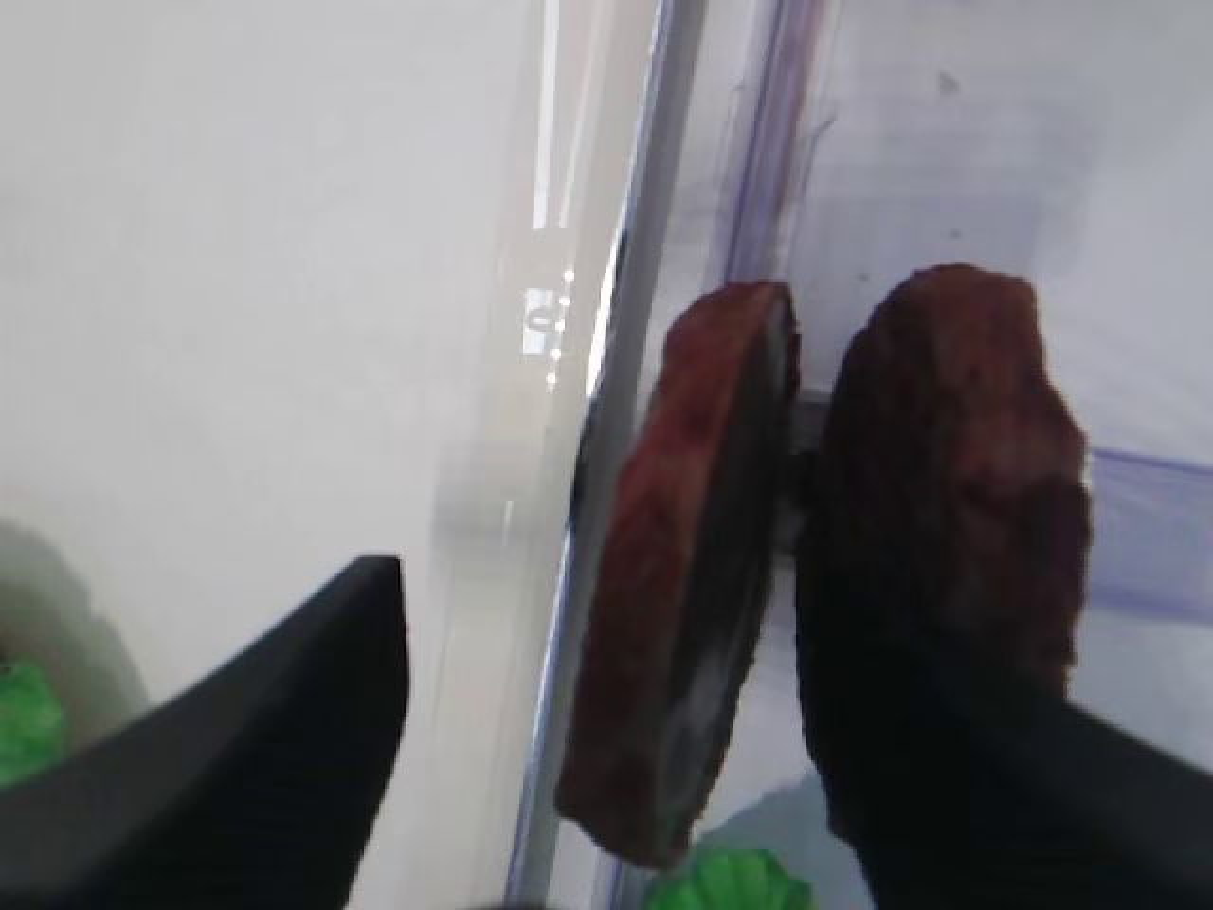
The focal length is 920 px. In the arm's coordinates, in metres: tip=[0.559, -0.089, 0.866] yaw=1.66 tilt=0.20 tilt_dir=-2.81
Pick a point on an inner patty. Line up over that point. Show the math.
Inner patty: at (675, 567)
Going straight down, the gripper lands at: (608, 615)
Error right in the picture ≈ 0.009 m
Error up in the picture ≈ 0.009 m
Picture right, in the arm's axes = (cos(yaw), sin(yaw)) = (cos(1.66), sin(1.66)) = (-0.089, 0.996)
Picture up, in the arm's axes = (-sin(yaw), cos(yaw)) = (-0.996, -0.089)
Move = error right * picture right + error up * picture up = 0.009 * (-0.089, 0.996) + 0.009 * (-0.996, -0.089) = (-0.010, 0.008) m
Target = tip + move = (0.559, -0.089) + (-0.010, 0.008) = (0.549, -0.081) m
Length of the move = sqrt((-0.010)^2 + 0.008^2) = 0.013 m
Lined up before moving (within 0.02 m)? 0.013 < 0.02, so yes
